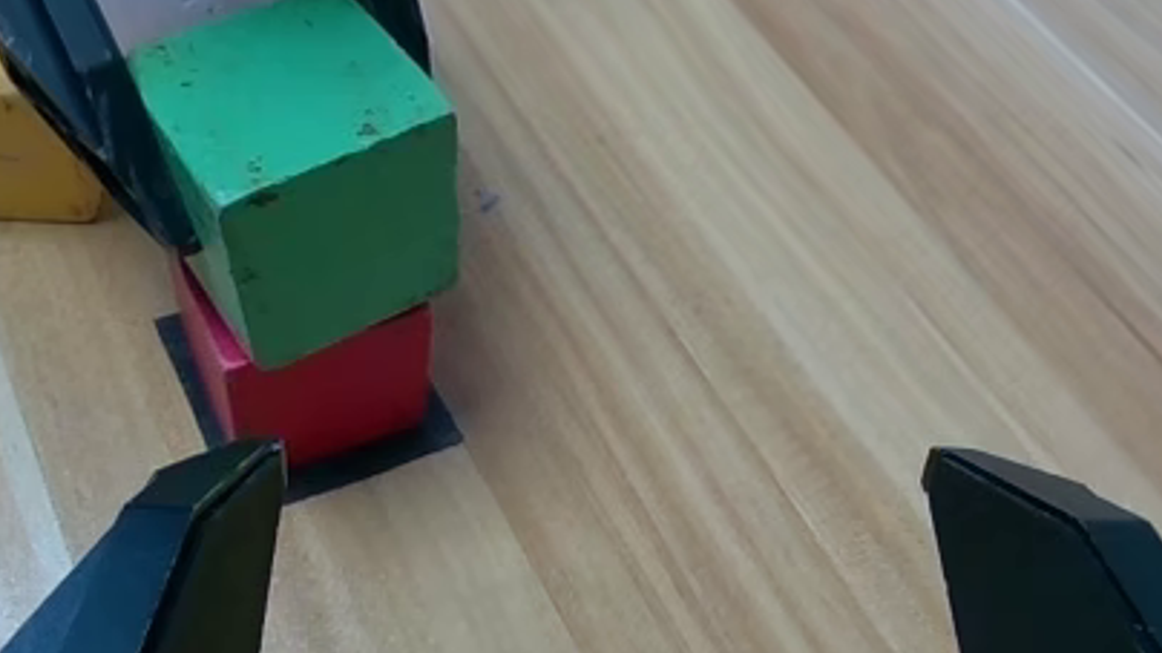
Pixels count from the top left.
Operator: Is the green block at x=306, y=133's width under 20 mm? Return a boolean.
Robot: False
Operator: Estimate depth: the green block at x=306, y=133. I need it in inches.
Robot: Depth: 6.7 in.
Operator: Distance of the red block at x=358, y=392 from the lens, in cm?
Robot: Somewhere near 21.9 cm.
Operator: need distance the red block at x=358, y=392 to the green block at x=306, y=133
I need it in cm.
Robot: I'd say 6.1 cm.
